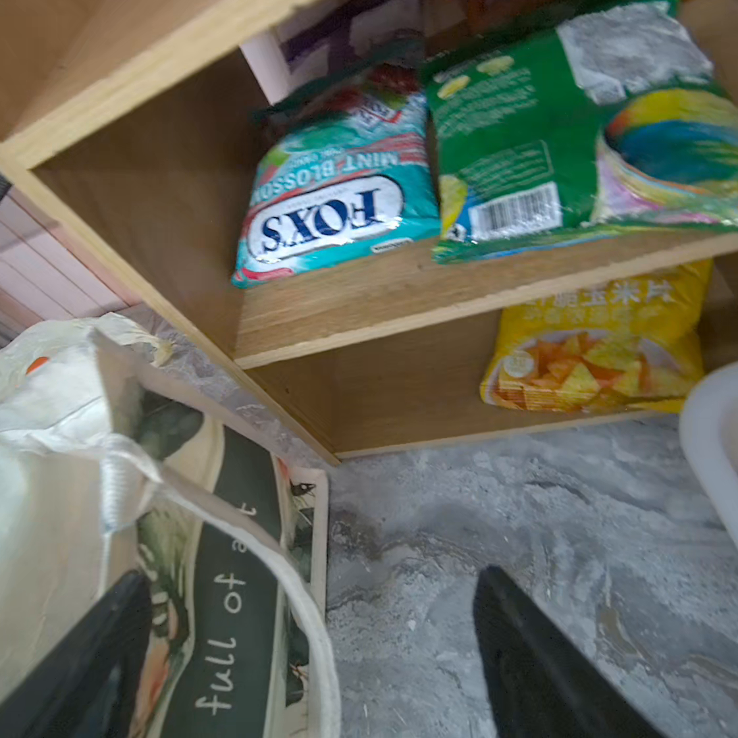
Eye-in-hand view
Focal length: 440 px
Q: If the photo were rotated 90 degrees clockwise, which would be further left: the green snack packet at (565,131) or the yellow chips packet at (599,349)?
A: the yellow chips packet
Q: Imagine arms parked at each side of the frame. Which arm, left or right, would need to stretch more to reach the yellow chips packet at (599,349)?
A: left
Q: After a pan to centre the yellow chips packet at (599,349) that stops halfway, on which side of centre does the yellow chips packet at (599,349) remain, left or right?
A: right
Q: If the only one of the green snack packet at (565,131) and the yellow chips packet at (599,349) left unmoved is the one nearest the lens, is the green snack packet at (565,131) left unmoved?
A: yes
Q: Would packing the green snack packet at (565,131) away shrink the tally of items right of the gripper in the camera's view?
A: yes
